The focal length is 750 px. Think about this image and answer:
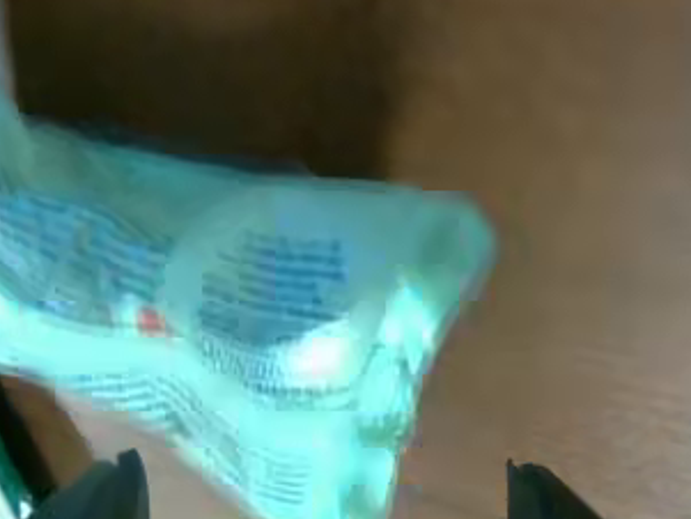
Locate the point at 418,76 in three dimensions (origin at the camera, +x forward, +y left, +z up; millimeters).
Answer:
(126, -12, 31)

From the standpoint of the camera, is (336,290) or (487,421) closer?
(336,290)

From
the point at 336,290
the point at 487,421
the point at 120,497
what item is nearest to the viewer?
the point at 120,497

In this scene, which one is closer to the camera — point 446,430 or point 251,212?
point 251,212

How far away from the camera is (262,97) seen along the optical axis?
13.9 cm

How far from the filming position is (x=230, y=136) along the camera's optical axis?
146 mm

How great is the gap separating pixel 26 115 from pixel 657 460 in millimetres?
151

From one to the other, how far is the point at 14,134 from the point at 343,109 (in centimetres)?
6.6

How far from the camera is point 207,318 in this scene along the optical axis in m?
0.120

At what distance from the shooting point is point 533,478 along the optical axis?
0.090m

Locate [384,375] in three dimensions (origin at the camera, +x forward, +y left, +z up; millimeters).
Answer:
(117, -6, -18)

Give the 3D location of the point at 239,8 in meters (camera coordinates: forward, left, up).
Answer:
(0.131, 0.019, 0.045)

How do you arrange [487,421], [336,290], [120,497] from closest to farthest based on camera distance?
[120,497]
[336,290]
[487,421]

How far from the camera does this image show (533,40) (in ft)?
0.384

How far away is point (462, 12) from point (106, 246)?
73mm

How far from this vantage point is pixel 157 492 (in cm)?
22.2

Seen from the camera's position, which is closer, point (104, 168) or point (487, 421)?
point (104, 168)

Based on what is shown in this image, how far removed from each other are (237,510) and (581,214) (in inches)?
5.28

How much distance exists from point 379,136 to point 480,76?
0.070ft

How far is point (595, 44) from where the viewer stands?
11.4 centimetres

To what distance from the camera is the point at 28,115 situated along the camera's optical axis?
0.163m

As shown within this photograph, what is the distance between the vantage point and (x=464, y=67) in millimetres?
123

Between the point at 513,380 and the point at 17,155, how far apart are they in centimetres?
10.8
